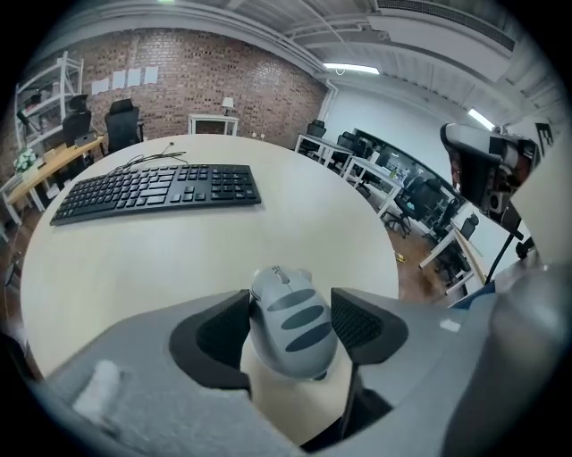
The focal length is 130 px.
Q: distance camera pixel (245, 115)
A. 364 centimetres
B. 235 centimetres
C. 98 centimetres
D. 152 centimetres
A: B
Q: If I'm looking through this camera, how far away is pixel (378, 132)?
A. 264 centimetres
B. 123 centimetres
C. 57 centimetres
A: A
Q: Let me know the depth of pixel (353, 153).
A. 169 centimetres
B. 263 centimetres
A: B
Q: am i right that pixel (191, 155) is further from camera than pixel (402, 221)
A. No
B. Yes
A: A
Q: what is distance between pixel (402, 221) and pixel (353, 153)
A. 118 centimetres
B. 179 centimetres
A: B
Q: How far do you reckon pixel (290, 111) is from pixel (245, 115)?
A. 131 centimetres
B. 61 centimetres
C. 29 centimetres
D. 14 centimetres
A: A
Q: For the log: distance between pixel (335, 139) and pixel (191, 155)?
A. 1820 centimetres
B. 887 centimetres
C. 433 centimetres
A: C
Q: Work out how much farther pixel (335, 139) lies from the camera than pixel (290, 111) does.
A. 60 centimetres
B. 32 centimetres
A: A
